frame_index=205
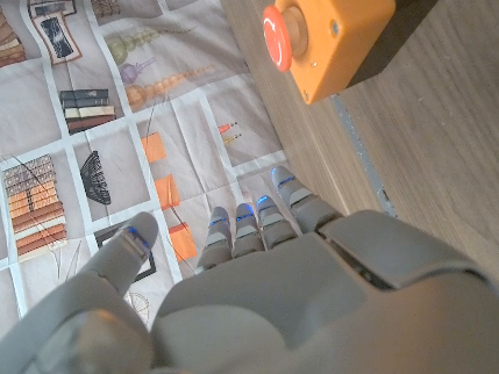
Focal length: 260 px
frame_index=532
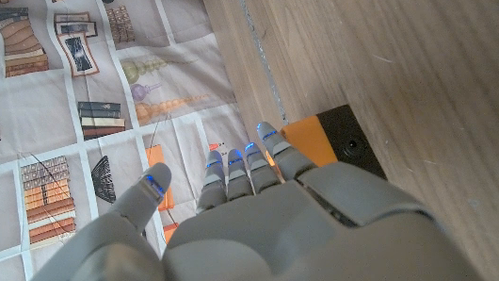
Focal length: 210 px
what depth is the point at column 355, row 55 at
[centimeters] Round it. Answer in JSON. {"estimate_cm": 18}
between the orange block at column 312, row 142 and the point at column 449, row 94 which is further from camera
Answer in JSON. {"estimate": "orange block at column 312, row 142"}
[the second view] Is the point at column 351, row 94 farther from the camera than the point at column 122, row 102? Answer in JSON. {"estimate": false}
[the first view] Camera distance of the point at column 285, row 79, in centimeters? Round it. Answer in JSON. {"estimate_cm": 40}
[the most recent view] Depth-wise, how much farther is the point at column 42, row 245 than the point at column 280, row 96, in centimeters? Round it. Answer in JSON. {"estimate_cm": 11}
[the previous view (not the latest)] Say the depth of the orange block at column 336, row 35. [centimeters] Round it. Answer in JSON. {"estimate_cm": 15}
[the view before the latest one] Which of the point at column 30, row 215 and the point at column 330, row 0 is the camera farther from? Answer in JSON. {"estimate": "point at column 30, row 215"}
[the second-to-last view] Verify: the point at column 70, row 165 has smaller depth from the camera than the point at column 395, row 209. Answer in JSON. {"estimate": false}
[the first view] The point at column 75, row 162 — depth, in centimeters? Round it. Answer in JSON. {"estimate_cm": 53}
